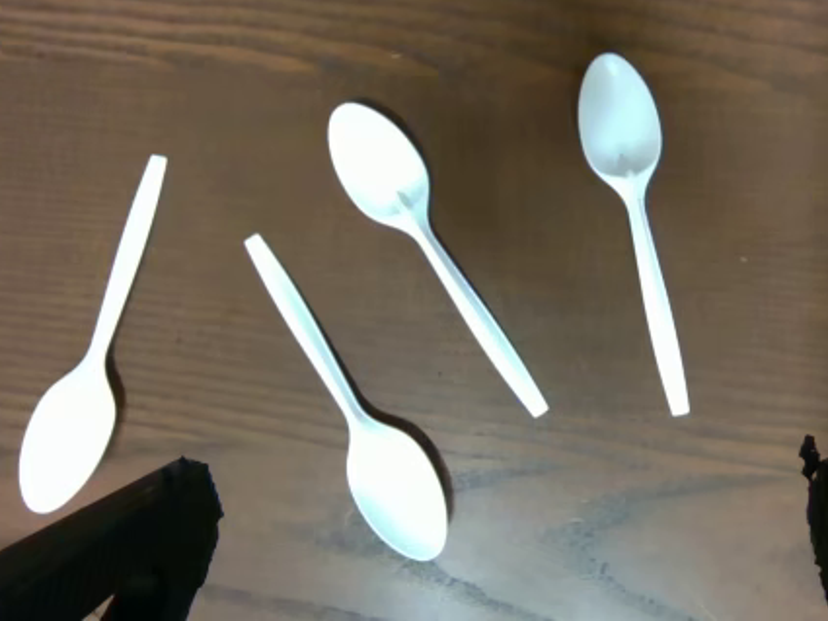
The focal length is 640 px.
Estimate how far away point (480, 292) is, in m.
0.299
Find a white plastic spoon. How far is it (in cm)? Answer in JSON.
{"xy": [620, 123], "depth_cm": 29.4}
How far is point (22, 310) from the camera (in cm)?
30.3
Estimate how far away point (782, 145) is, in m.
0.303
